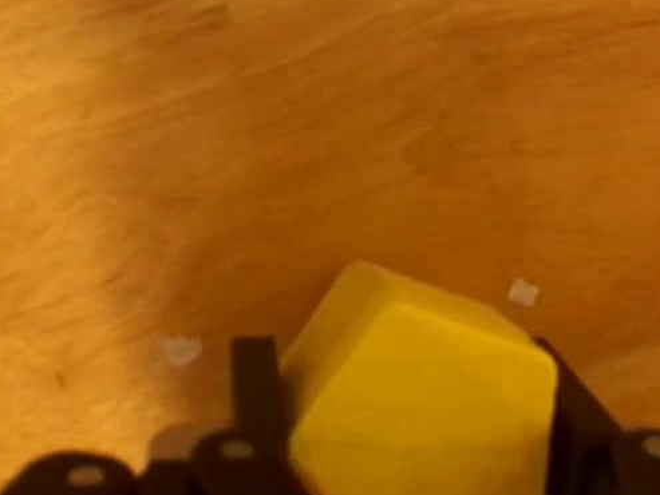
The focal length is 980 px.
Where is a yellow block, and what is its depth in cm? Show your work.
Pixel: (431, 430)
Edges: (292, 405), (548, 435)
Size in the image = √((548 - 292)² + (435 - 405)²) = 258 px
Actual size ≈ 3.7 cm
Depth = focal length · actual size / size in the image = 980 · 3.7 / 258 = 14.1 cm
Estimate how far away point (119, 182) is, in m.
0.174
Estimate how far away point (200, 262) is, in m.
0.174
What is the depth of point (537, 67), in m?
0.159
